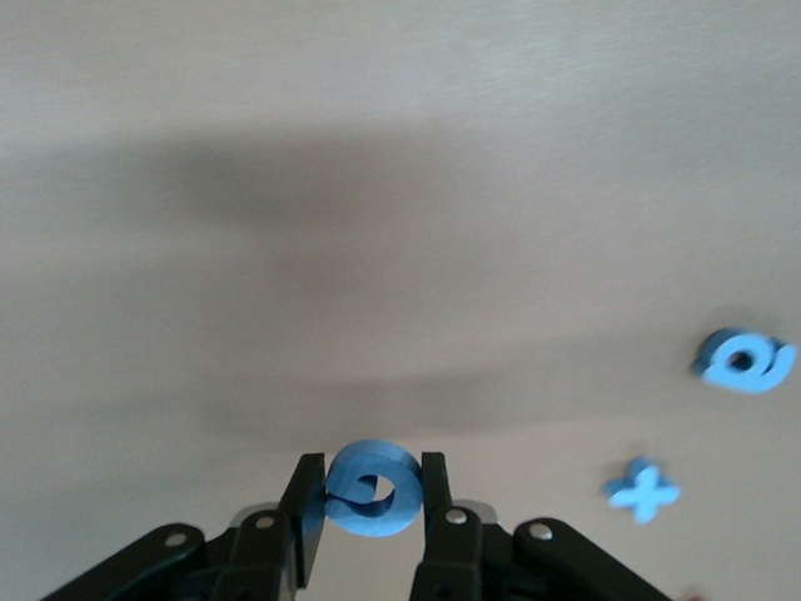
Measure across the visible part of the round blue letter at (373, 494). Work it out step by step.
Real size ≈ 3.1 cm
Opposite edges: (373, 440), (373, 536)
Size in the image = 536 - 440 = 96 px
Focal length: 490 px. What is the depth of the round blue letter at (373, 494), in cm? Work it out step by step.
Distance from the camera = focal length * real size / size in the image = 490 * 3.1 / 96 = 15.8 cm
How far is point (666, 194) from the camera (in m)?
0.174
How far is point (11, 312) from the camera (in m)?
0.185
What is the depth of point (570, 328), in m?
0.192
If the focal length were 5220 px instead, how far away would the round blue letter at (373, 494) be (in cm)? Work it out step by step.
Distance from the camera = focal length * real size / size in the image = 5220 * 3.1 / 96 = 168.6 cm
